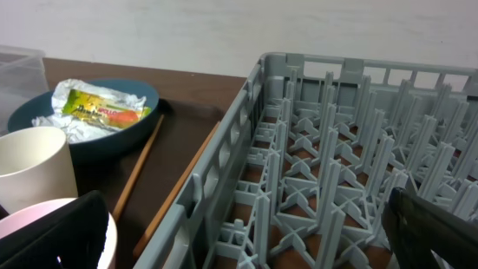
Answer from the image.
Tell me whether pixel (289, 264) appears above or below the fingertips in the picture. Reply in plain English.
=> In the picture, pixel (289, 264) is below the fingertips.
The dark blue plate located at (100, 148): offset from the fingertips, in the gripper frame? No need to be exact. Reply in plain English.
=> It's 18 cm to the left, 12 cm down and 23 cm forward.
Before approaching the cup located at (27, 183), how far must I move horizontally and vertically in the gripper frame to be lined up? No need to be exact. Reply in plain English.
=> Aligning the claw with the cup located at (27, 183) in gripper coordinates takes 18 cm to the left and 8 cm down.
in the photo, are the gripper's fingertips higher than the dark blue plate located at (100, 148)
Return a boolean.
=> False.
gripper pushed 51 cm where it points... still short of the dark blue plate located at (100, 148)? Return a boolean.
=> False
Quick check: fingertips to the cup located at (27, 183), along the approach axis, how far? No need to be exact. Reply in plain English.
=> That'd be 12 cm.
